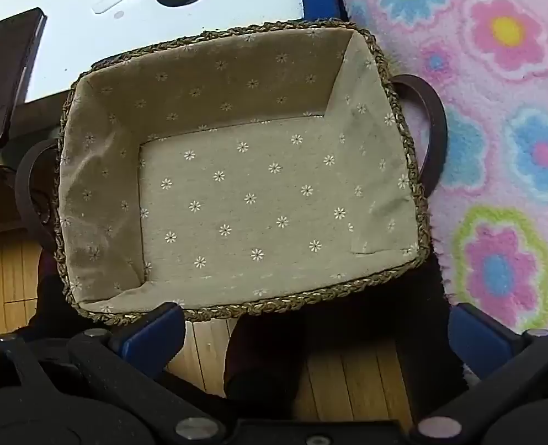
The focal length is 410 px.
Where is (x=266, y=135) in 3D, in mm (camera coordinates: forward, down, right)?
(353, -76, -7)

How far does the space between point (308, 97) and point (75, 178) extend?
198 mm

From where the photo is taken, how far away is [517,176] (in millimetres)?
204

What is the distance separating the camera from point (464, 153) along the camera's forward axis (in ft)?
0.75

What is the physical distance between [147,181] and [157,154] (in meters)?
0.03

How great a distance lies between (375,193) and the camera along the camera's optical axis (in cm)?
28.7

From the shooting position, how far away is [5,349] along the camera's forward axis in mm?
82

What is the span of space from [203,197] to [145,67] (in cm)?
11.8

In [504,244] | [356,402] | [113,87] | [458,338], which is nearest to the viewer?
[458,338]

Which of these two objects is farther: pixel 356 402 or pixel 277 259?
pixel 356 402

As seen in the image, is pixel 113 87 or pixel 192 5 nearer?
pixel 113 87

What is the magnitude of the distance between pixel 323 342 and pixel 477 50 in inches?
16.49

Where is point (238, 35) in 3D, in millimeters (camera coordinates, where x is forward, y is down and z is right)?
(276, -135, -28)

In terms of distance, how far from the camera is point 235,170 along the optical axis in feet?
1.14

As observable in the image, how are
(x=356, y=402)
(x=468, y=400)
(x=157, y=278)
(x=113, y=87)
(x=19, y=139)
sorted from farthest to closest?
(x=356, y=402) > (x=19, y=139) > (x=157, y=278) > (x=113, y=87) > (x=468, y=400)

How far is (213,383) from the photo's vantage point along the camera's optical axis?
54.1cm

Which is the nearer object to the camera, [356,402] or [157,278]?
[157,278]

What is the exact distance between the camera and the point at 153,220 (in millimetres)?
341

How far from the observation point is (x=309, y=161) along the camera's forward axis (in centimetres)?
34.7

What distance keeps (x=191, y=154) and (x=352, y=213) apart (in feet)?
0.48

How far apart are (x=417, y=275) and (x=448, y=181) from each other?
7.6cm

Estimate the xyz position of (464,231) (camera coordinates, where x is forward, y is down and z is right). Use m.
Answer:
(0.227, 0.006, 0.113)

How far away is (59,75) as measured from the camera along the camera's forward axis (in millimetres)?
325
